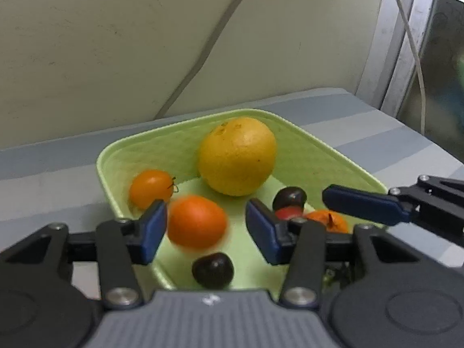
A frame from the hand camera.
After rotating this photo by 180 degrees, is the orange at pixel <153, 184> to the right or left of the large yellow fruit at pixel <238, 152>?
right

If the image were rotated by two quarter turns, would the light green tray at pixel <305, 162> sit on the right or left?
left

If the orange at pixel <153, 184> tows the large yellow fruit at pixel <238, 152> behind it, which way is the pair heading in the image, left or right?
left

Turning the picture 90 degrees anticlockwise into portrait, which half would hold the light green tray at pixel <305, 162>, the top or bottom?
top

